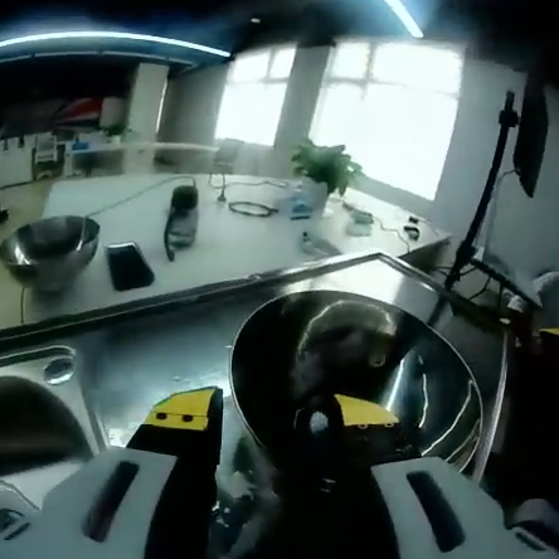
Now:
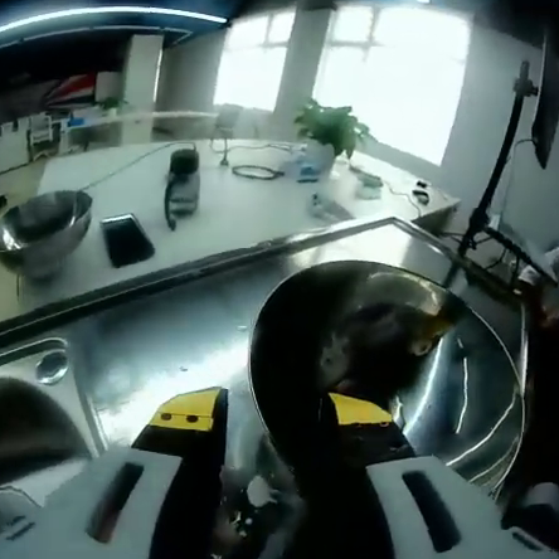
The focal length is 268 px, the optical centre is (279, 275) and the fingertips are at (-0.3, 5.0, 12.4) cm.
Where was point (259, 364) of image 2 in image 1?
[240, 376]
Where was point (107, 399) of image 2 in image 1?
[110, 404]
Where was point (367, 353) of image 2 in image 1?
[338, 369]
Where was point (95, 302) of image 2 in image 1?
[100, 318]
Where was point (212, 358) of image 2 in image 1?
[204, 372]
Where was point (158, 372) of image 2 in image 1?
[157, 383]
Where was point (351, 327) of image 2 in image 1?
[323, 346]
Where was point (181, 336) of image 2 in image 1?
[179, 353]
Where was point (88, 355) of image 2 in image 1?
[94, 364]
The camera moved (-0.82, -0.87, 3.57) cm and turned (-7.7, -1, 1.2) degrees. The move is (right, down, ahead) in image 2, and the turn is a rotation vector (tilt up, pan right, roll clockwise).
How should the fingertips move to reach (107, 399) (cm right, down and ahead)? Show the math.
Same point in image 1: (110, 404)
Lens distortion: too large to triangulate
Depth ≈ 16.4 cm
Right of the camera ≈ -13.7 cm
Down from the camera ≈ 9.9 cm
From the fingertips = (right, down, depth) - fingertips = (-13.7, 9.9, 16.4) - (-0.3, 5.0, 12.4) = (-13.4, 4.9, 4.0) cm
Between the fingers? no
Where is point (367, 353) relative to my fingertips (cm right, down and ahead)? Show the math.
Same point in image 1: (338, 369)
Lens distortion: small
Corrected for the turn = (338, 369) rotated by (7.7, 1, -1.2) degrees = (342, 329)
Shift in x = 342 - 367 = -25 px
Pixels from centre = 342 - 279 = 63 px
Depth = (focal length * move right - pixels from centre * move ahead) / shift = (268 * (-0.82) - 63 * 3.57) / (-25) = (-219.76 - 224.91) / (-25) = -444.67 / (-25) = 17.8 cm
Right of the camera ≈ 6.2 cm
Down from the camera ≈ 5.5 cm
From the fingertips = (right, down, depth) - fingertips = (6.2, 5.5, 17.8) - (-0.3, 5.0, 12.4) = (6.5, 0.5, 5.4) cm
Between the fingers? no
